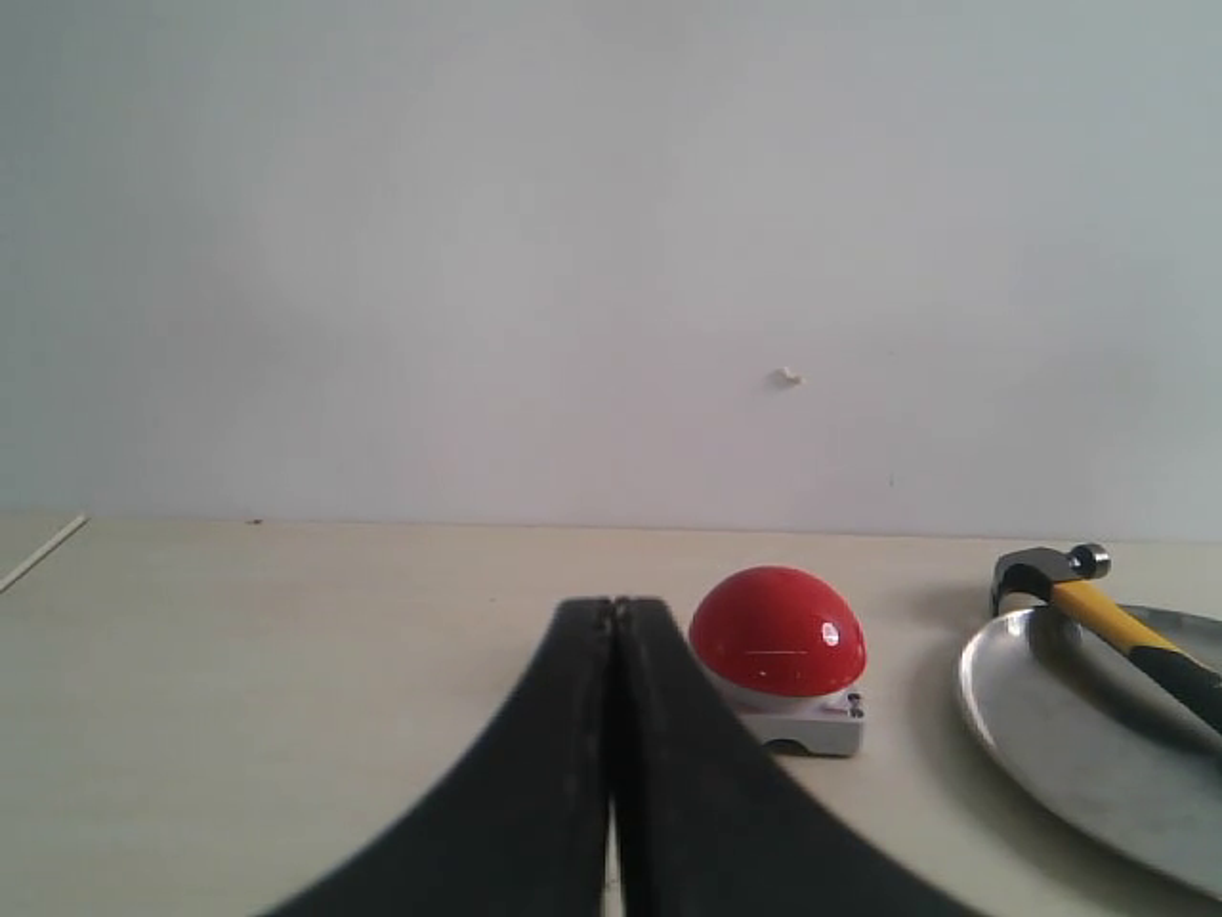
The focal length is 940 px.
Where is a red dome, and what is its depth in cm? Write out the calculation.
Location: (774, 629)
Opposite edges: (778, 568), (778, 694)
Size in the image = 694 - 568 = 126 px
Physical size ~ 6.0 cm
Depth = focal length * physical size / size in the image = 940 * 6.0 / 126 = 44.8 cm
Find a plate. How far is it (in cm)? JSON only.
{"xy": [1072, 721], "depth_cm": 48.9}
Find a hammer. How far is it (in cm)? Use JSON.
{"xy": [1058, 577], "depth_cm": 55.7}
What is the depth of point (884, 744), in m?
0.47
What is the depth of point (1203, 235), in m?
0.59
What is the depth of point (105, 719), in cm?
47.2
